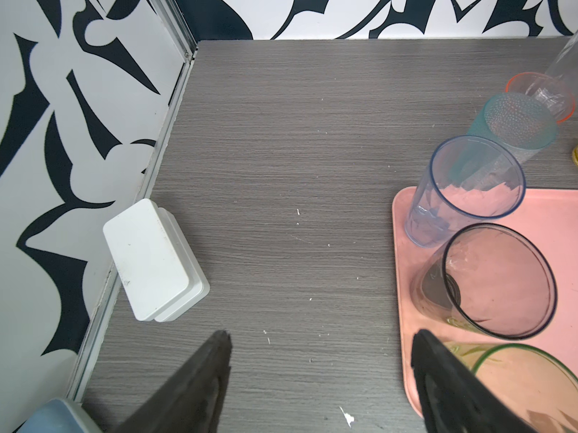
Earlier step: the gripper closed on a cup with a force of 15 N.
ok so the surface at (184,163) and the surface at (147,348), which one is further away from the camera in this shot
surface at (184,163)
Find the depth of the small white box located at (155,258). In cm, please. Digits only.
32.3
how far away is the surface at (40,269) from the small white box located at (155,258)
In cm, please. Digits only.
15.6
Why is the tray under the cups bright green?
The tray isn't green; it is pink.
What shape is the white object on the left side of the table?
Rectangular with rounded corners
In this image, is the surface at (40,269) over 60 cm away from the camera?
no
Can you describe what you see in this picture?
Several tinted clear cups, some of them on a pink tray, stand at the right of a grey wood-grain surface, with a white rectangular object at the left, black-and-white patterned panels around the edges and dark gripper fingers at the bottom.
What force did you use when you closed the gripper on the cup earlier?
I used a force of 15 N.
